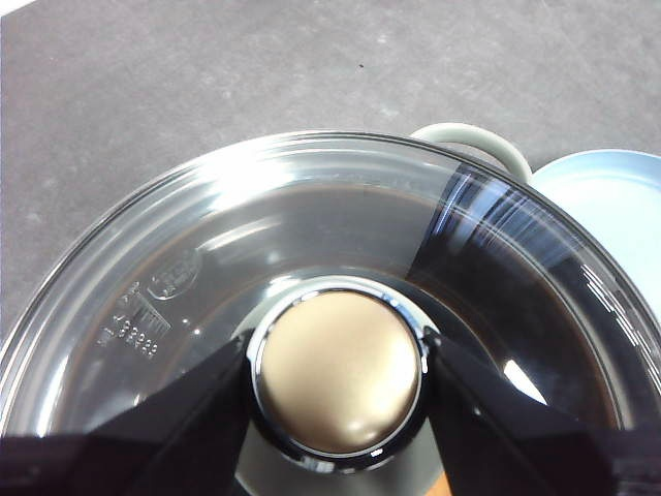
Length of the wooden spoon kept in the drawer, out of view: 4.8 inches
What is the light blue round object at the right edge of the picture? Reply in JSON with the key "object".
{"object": "plate"}

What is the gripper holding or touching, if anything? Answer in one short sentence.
The gripper is at the round knob of the clear lid.

what's the real distance the spot at (119, 166) to the spot at (181, 426)
[centimetres]
34.0

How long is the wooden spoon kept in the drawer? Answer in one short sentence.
The wooden spoon is 4.8 inches long.

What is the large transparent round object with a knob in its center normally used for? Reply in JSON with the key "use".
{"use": "covering a pot or pan while cooking"}

Could you estimate how far the spot at (275, 341) is from the camera in centimetres?
10.7

Give an estimate of the distance between the spot at (32, 392) and the side handle at (475, 140). [centimetres]
22.4

How much farther from the camera is the side handle at (475, 140) than the spot at (505, 213) in centimetres?
3.8

